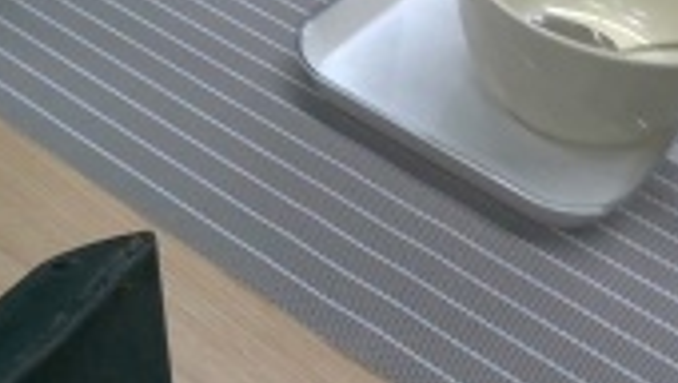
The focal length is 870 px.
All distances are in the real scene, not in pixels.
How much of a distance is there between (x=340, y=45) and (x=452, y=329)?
14.4cm

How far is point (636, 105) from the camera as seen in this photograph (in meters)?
0.295

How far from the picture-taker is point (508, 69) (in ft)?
1.029

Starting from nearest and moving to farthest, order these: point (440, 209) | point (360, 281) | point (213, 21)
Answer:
point (360, 281), point (440, 209), point (213, 21)

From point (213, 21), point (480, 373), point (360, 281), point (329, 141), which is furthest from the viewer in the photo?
point (213, 21)

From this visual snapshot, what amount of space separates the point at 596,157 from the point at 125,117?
18.3 cm

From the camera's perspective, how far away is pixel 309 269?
300mm

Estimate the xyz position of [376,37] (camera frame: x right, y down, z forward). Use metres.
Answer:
(0.018, -0.066, 0.381)

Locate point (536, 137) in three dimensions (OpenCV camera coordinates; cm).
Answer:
(7.9, -2.1, 34.1)

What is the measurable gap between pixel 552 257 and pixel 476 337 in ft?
0.150

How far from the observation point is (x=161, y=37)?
37.9 cm

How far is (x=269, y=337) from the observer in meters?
0.282

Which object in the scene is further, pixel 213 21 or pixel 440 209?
pixel 213 21

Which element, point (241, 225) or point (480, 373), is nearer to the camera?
point (480, 373)

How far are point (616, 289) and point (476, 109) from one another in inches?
3.78

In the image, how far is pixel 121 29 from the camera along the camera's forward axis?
382 mm

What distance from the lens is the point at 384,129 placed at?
333mm

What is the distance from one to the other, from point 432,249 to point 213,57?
5.13 inches

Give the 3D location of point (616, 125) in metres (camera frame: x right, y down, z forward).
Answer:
(0.102, -0.024, 0.308)

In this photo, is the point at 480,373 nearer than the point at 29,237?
Yes

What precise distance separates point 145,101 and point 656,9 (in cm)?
21.2

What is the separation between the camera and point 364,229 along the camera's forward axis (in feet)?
1.024

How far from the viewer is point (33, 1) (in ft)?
1.287
